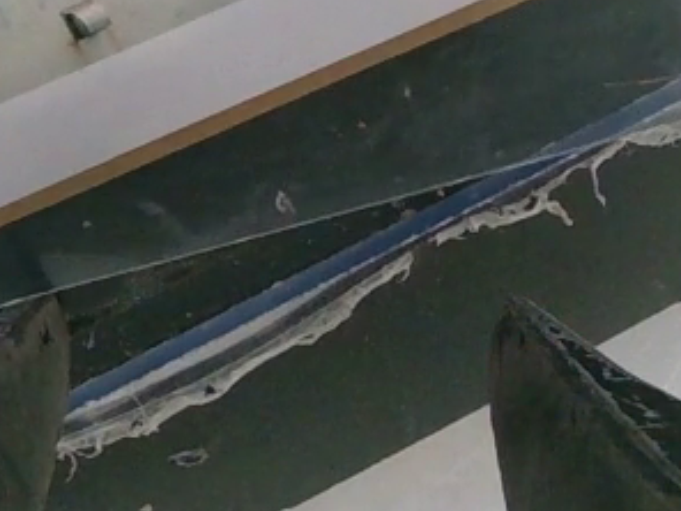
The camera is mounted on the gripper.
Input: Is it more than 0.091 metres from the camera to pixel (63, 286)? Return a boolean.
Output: true
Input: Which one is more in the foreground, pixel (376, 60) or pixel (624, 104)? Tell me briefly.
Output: Looks like pixel (376, 60).
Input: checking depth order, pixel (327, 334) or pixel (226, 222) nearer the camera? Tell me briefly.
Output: It's pixel (226, 222).
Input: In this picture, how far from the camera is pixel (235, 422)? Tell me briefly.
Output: 0.178 metres from the camera.
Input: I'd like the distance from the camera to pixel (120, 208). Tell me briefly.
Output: The camera is 0.139 metres from pixel (120, 208).
